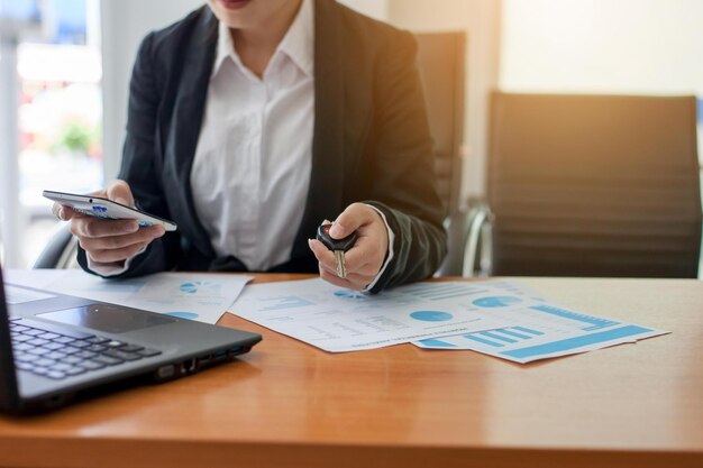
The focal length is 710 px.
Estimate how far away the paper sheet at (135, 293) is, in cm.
97.1
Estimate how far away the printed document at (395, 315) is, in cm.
86.7
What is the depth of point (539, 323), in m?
0.780
